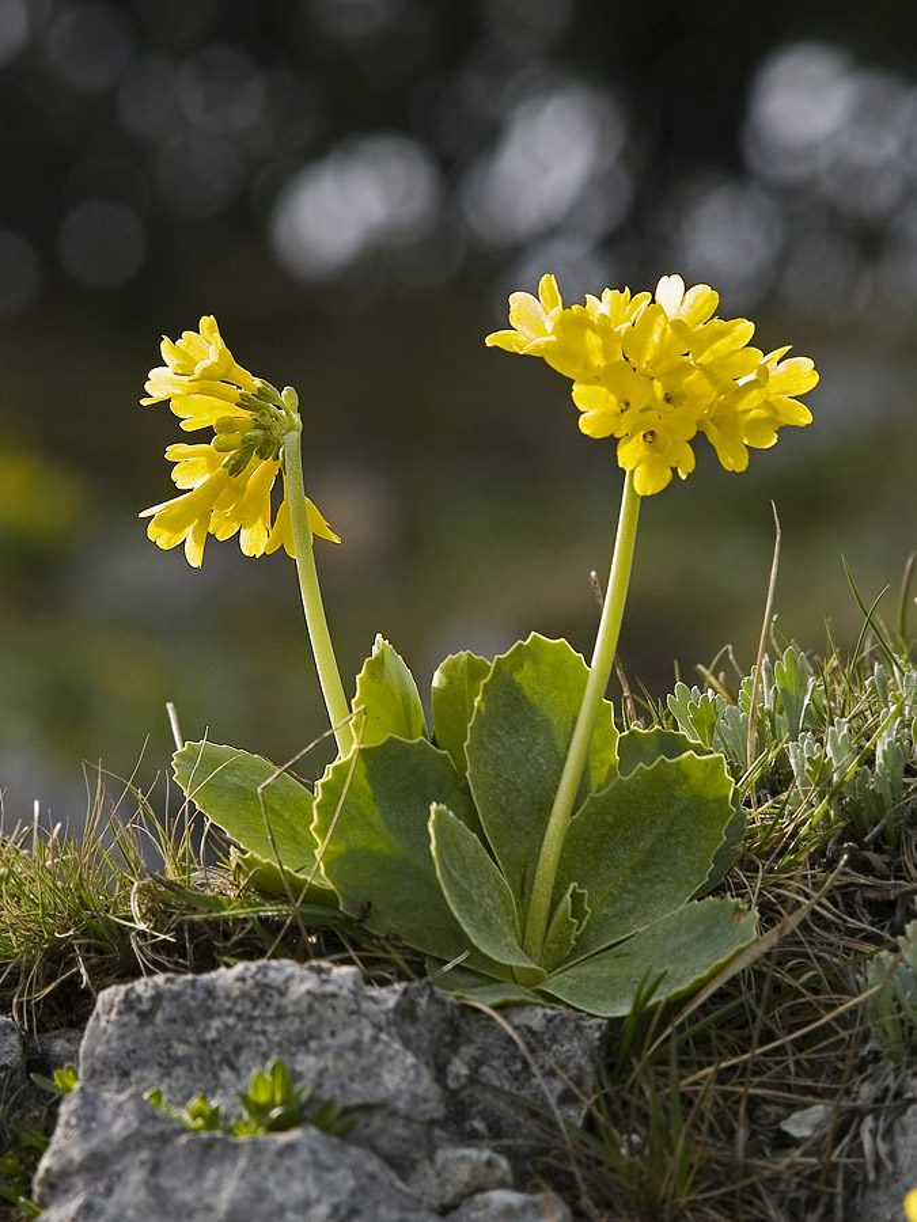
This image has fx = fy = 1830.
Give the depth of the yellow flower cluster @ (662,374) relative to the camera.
approximately 32.2 centimetres
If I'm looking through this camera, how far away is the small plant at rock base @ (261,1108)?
approximately 29.8 centimetres
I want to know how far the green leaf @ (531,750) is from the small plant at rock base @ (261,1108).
approximately 9.6 centimetres
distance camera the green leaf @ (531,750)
approximately 36.3 centimetres
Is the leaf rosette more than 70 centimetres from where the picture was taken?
nope
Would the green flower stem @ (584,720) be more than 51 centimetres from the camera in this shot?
nope
